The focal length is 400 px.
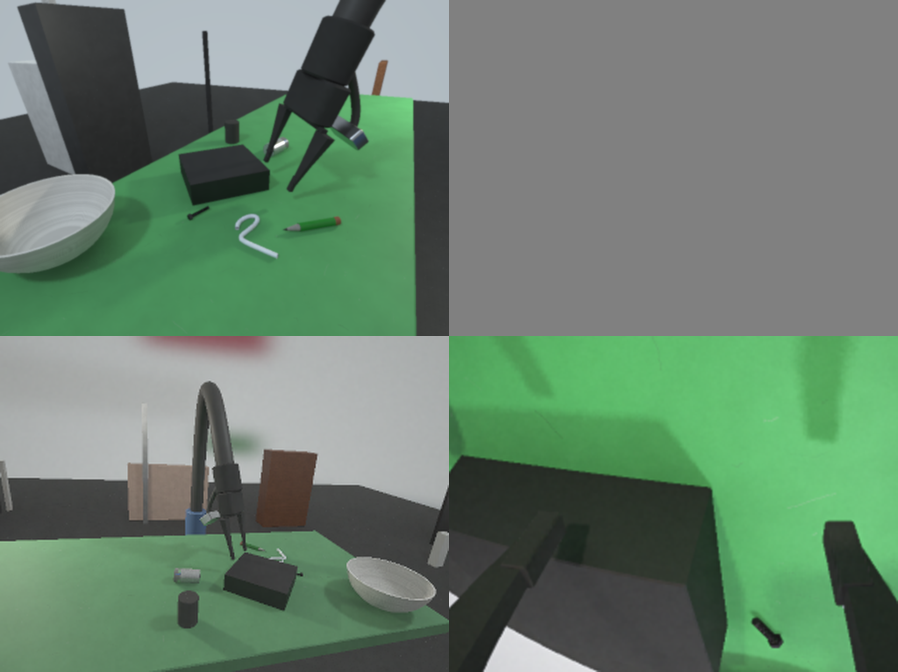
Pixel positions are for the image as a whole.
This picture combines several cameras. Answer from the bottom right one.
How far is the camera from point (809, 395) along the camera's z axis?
10.7 centimetres

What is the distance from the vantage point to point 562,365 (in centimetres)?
12.5

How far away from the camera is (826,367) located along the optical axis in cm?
9.8

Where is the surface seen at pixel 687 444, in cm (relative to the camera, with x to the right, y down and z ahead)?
(0.5, -2.1, 13.8)

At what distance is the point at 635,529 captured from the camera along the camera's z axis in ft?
0.47

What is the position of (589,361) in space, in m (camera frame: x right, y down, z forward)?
(-0.028, -0.045, 0.121)

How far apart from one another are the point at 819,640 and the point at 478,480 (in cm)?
23.7

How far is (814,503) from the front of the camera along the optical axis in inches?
5.67

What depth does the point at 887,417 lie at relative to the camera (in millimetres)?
104

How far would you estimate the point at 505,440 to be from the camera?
167 mm

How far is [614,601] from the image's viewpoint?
0.515 feet
